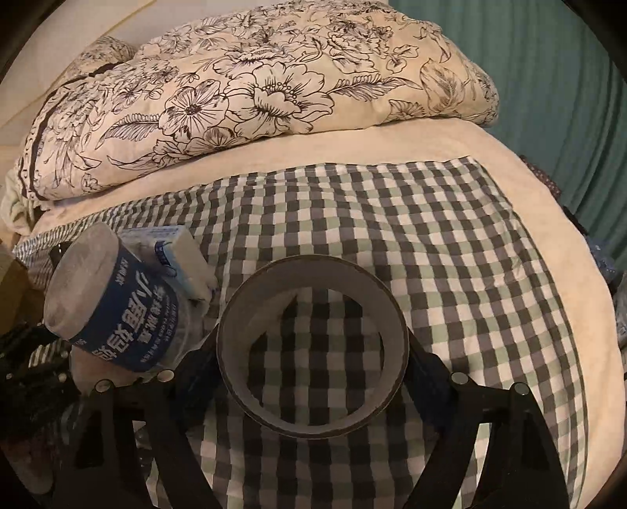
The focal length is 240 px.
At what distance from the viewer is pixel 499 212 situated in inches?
5.84

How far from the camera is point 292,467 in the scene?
0.279 feet

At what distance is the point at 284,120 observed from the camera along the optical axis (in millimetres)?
272

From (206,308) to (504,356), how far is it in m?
0.19

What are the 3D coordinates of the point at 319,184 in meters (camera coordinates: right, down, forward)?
(0.006, -0.066, 0.195)

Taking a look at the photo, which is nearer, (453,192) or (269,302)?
(269,302)

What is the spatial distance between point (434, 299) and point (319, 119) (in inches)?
10.39

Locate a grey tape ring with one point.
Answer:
(314, 354)

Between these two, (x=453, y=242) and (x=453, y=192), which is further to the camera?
(x=453, y=192)

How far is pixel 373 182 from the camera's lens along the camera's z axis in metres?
0.19

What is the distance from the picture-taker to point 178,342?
4.59 inches

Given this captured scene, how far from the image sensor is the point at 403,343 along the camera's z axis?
92 mm

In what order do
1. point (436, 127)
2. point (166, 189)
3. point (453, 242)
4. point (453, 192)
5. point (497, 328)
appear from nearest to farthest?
point (497, 328), point (453, 242), point (453, 192), point (166, 189), point (436, 127)

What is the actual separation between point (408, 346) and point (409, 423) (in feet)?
0.15

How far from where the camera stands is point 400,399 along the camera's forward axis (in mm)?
101

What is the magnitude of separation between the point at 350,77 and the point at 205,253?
280mm

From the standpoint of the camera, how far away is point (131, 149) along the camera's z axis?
24.8cm

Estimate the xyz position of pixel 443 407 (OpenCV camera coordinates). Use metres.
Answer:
(0.044, 0.048, 0.062)
